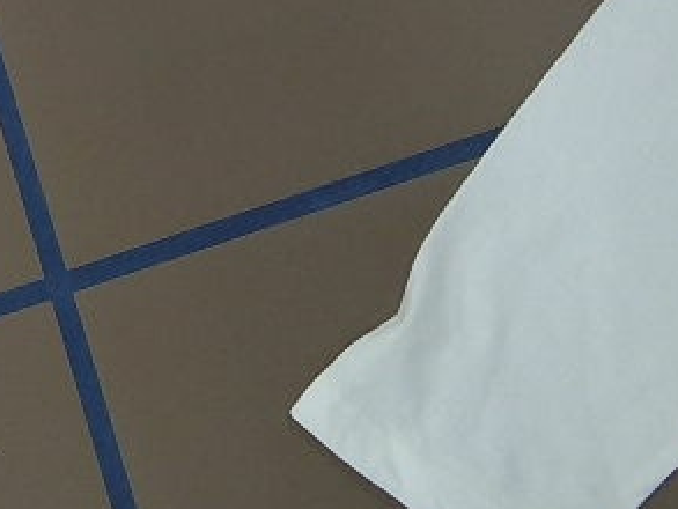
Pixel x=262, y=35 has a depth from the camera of 0.471 meters.
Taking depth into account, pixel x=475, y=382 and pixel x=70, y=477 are 0.174 meters apart.
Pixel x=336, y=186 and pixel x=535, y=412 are 0.124 meters apart.
